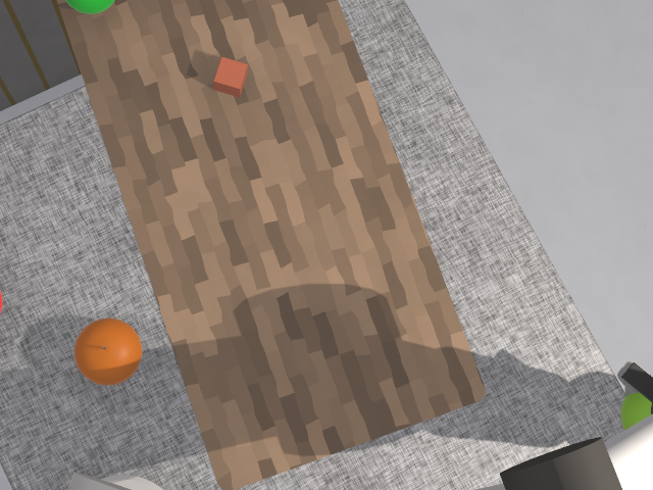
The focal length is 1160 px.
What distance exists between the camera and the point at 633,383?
3.303ft

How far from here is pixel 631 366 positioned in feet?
3.313

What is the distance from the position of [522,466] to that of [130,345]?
0.505 m

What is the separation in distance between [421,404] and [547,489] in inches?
19.67

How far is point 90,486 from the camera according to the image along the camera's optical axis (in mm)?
898

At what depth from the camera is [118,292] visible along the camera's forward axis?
3.722 ft

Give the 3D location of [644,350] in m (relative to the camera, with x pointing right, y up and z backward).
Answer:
(0.505, -0.168, -1.855)

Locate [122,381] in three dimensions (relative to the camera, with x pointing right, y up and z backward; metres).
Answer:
(-0.190, -0.127, -1.087)

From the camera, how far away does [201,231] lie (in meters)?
1.152

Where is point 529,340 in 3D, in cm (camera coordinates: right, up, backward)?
(20.1, -9.5, -115.6)

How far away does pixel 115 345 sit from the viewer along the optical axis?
106.7 centimetres

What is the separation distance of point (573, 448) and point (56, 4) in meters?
1.167

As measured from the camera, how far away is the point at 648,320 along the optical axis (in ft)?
6.122

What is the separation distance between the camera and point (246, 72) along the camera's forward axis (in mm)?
1175

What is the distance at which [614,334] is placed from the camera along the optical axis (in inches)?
73.11
